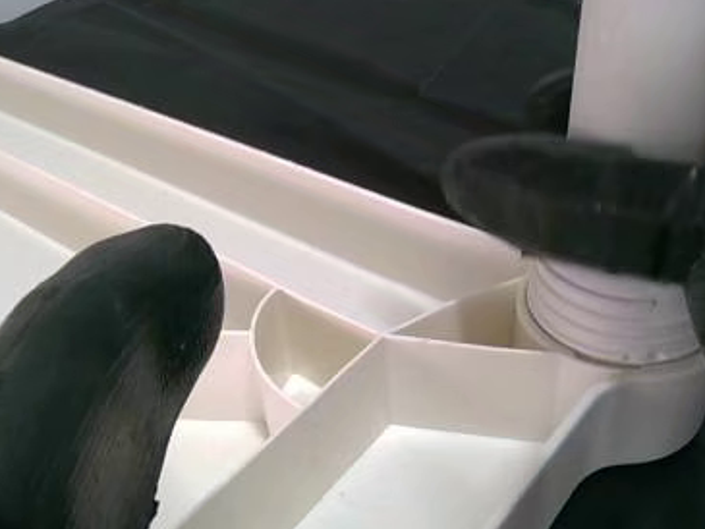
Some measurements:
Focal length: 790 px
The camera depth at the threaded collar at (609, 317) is 18.4cm.
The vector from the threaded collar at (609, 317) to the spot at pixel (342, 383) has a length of 6.5cm.
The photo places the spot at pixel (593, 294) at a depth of 18.1cm.
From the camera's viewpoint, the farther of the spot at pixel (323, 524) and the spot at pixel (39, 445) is the spot at pixel (323, 524).
